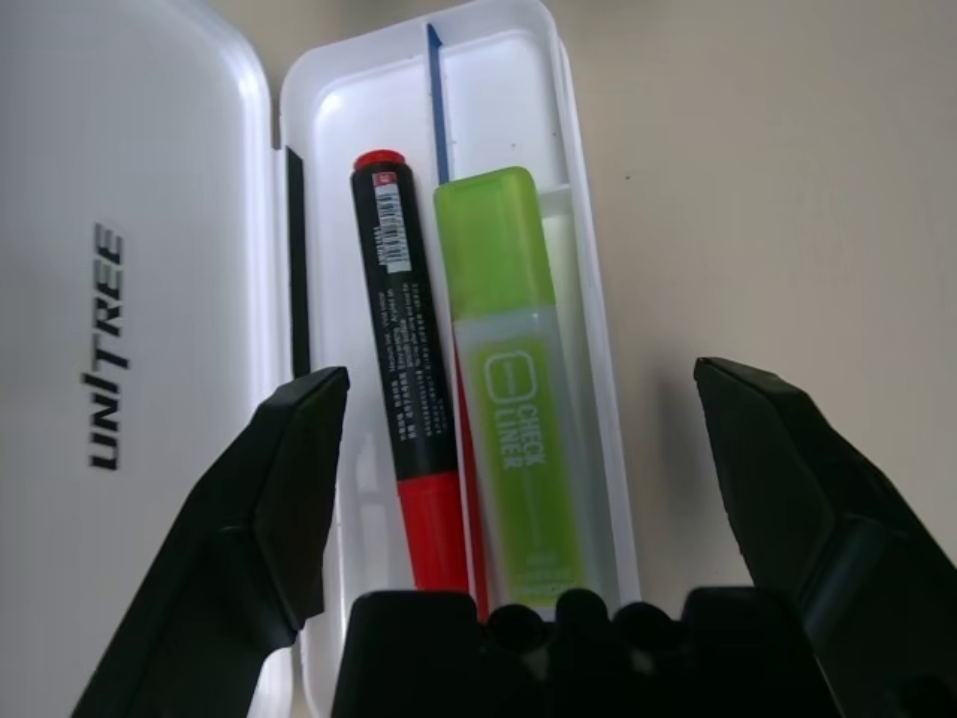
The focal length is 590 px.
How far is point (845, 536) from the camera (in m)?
0.075
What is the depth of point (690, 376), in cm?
15.2
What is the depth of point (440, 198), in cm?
14.7
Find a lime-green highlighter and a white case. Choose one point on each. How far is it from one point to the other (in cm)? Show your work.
Lime-green highlighter: pixel (530, 459), depth ≈ 14.0 cm
White case: pixel (135, 115), depth ≈ 14.1 cm
Gap across the image ≈ 12.6 cm
Depth gap = 14.1 − 14.0 = 0.1 cm
Total distance = √(gap across the image² + depth gap²) = √(12.6² + 0.1²) = 12.6 cm
